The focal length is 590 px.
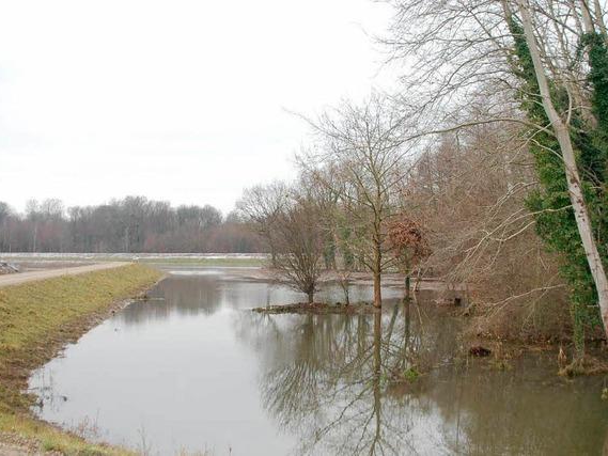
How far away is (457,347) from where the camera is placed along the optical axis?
1661cm

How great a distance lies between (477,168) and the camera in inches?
565

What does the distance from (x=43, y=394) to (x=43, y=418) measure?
164cm

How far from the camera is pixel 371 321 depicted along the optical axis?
22293 mm

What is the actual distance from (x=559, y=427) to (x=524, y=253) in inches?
282

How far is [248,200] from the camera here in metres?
58.7

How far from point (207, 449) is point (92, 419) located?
261 centimetres

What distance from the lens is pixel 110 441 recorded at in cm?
885

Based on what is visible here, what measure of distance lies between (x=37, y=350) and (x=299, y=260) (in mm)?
13635

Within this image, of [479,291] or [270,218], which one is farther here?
[270,218]

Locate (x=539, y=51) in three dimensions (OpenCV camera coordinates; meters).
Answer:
(5.17, -3.88, 13.02)

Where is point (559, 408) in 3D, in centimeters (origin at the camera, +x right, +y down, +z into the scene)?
(453, 320, 1050)

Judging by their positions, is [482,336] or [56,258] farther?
[56,258]

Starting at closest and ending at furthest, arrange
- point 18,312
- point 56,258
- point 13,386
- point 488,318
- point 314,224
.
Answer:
point 13,386 < point 488,318 < point 18,312 < point 314,224 < point 56,258

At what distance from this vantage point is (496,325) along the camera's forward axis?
16.8 meters

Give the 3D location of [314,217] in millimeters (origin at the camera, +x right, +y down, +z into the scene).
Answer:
(503, -502, 27831)

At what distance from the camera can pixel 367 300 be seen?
29389mm

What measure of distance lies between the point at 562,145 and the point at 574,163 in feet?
1.43

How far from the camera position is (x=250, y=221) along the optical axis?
4667cm

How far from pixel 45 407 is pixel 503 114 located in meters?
12.3

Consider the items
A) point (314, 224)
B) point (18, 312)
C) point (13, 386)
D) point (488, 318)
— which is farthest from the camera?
point (314, 224)

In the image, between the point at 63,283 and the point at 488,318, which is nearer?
the point at 488,318

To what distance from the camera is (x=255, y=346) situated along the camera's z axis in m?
17.3
